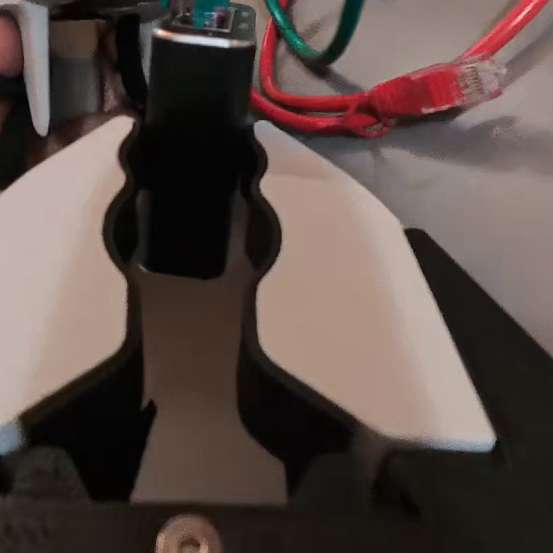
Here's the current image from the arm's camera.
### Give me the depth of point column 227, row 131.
~0.114 metres

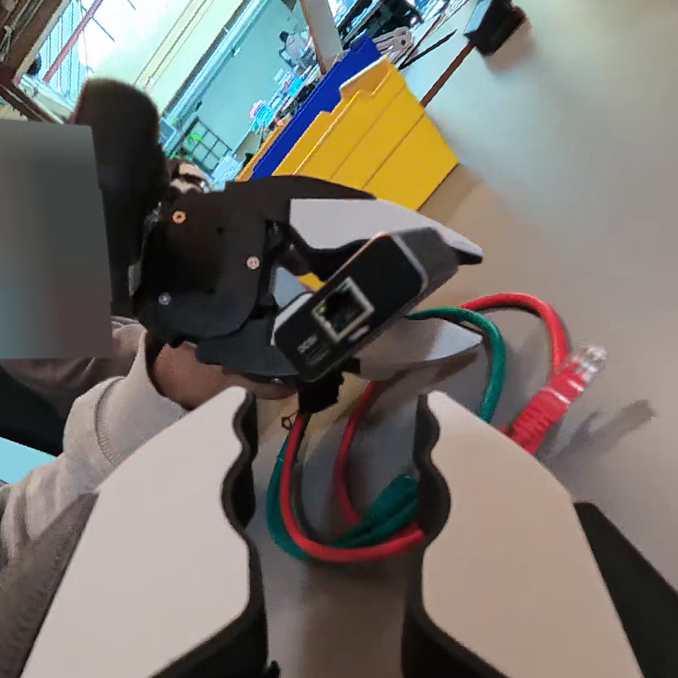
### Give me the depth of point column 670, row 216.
~0.242 metres

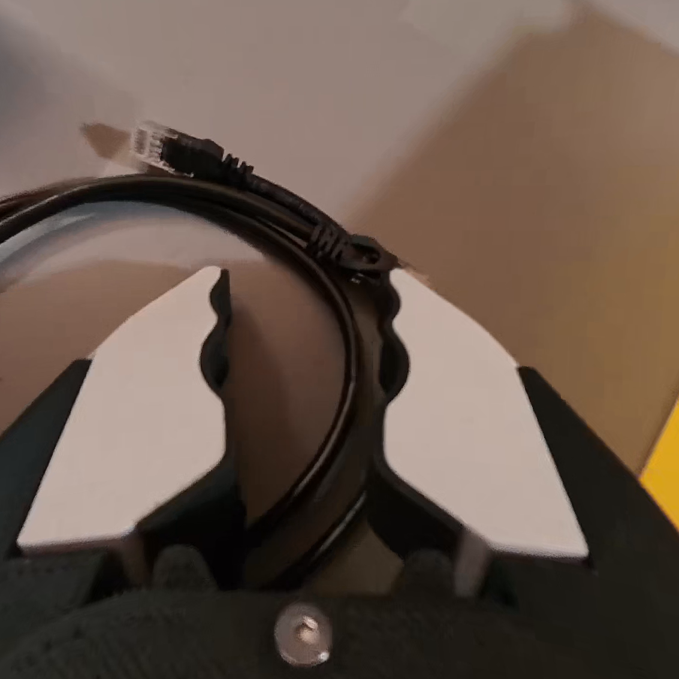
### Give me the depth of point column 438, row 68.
~0.192 metres

